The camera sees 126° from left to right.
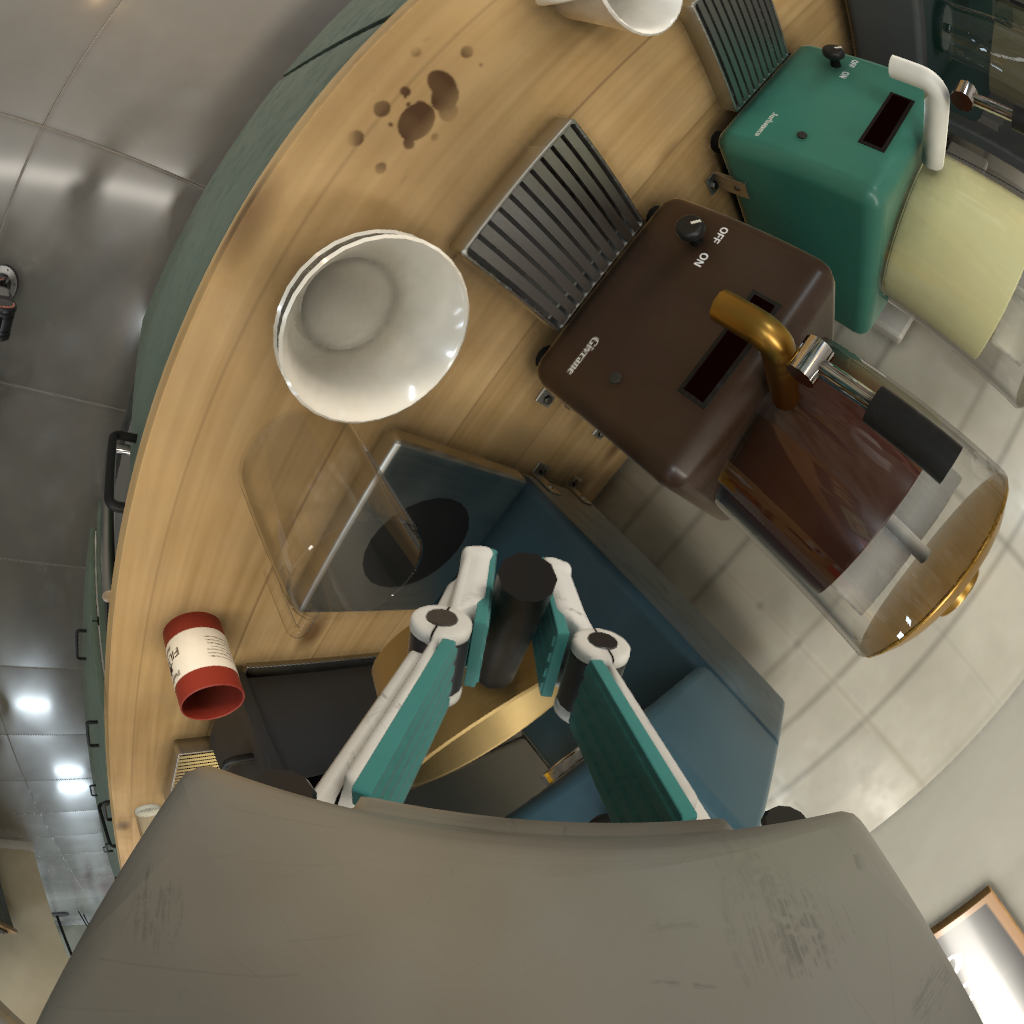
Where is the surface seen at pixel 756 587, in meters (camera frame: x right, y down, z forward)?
(0.334, 0.103, 0.571)

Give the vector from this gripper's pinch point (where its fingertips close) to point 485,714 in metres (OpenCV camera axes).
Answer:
(-0.011, 0.050, 0.008)

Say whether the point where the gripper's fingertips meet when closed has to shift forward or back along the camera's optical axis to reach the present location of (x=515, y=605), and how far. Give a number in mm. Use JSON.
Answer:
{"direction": "back", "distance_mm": 36}

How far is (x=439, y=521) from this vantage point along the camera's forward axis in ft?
1.588

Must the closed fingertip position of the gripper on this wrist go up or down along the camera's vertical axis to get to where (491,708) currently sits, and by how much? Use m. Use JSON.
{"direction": "down", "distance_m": 0.048}

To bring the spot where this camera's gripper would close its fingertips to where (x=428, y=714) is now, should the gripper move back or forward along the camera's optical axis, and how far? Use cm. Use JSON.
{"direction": "back", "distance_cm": 7.3}

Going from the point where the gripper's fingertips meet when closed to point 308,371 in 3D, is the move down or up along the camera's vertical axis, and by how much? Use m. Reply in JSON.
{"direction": "up", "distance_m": 0.118}

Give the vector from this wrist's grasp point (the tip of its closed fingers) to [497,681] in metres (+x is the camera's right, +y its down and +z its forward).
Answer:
(-0.006, 0.036, 0.010)

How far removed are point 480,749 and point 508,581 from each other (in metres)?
0.185

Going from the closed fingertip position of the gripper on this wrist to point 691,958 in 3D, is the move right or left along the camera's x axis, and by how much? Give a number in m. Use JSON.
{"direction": "right", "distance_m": 0.018}

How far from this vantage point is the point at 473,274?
33.5 cm

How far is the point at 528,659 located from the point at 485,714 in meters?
0.034

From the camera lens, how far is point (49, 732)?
1245 millimetres

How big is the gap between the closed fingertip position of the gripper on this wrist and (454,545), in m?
0.368

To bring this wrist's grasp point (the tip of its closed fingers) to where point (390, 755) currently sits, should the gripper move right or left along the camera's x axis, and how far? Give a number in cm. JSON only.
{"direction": "left", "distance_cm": 2.2}

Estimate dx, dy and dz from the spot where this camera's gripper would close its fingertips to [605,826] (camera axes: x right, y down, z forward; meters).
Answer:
(0.012, 0.011, -0.117)

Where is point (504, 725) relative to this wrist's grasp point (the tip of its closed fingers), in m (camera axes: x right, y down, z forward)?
(-0.005, 0.103, 0.105)

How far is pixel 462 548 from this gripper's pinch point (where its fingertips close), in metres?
0.383

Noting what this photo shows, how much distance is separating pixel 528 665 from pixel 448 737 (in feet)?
0.156

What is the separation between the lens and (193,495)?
1.006 feet
